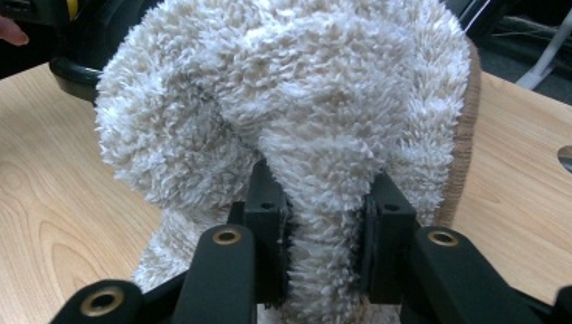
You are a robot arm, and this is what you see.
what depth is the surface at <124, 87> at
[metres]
0.099 m.

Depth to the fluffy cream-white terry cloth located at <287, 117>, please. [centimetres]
9.1 cm.

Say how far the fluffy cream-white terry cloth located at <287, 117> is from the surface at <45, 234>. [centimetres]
26.8 cm.

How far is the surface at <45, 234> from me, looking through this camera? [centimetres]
26.3 cm.

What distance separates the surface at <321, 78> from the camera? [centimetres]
8.8 cm.

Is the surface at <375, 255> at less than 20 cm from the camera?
Yep.

